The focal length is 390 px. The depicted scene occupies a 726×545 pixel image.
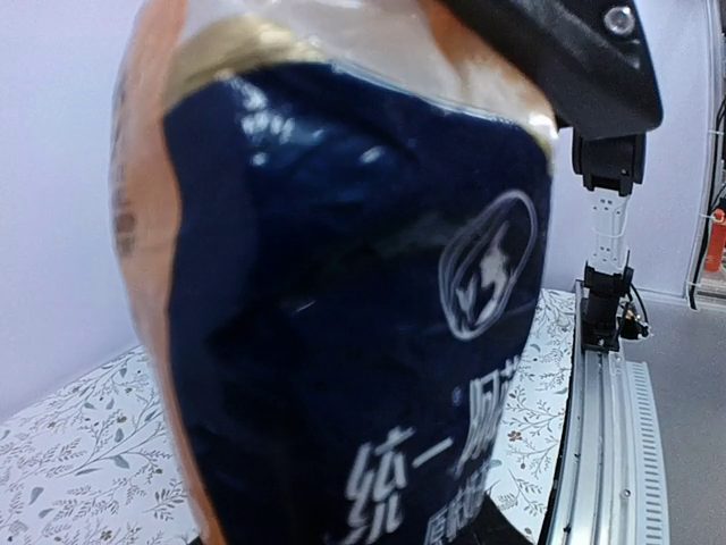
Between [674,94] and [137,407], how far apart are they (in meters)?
1.14

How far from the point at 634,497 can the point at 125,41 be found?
1006mm

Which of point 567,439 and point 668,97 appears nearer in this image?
point 567,439

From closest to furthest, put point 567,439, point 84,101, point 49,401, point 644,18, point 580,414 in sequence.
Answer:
point 567,439, point 580,414, point 49,401, point 84,101, point 644,18

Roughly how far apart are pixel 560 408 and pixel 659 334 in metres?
0.33

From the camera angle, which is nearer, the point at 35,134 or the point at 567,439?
the point at 567,439

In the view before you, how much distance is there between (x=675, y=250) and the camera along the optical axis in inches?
26.38

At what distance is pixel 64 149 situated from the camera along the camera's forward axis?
0.49 meters

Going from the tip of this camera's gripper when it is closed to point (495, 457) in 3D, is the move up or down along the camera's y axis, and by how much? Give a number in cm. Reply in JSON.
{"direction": "down", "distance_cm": 16.3}

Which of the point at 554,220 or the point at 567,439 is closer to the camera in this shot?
the point at 567,439

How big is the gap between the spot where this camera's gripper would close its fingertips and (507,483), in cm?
34.6

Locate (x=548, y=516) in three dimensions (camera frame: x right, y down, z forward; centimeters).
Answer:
(18.7, 24.6, 29.7)

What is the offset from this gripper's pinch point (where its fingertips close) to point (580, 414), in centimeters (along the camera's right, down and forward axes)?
(29.1, 14.3, 33.5)

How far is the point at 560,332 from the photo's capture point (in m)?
0.62

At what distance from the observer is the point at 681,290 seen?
68.4cm

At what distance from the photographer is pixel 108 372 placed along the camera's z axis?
1.829 feet

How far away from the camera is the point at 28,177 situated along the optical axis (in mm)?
444

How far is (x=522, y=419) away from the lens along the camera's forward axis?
43.6cm

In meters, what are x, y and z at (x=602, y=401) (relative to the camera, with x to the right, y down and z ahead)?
(0.334, 0.184, 0.438)

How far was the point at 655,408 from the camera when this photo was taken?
15.79 inches

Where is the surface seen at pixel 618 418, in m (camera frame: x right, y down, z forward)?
(0.338, 0.196, 0.400)

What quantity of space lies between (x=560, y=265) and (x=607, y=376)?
404 millimetres

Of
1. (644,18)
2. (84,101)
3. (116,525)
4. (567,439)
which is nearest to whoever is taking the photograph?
(116,525)

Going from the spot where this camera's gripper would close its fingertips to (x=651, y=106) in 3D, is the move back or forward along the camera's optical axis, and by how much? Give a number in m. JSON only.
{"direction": "back", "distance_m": 0.035}

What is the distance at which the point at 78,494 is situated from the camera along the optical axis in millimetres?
316

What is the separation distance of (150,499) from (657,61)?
112.3 centimetres

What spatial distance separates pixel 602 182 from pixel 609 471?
34.7 cm
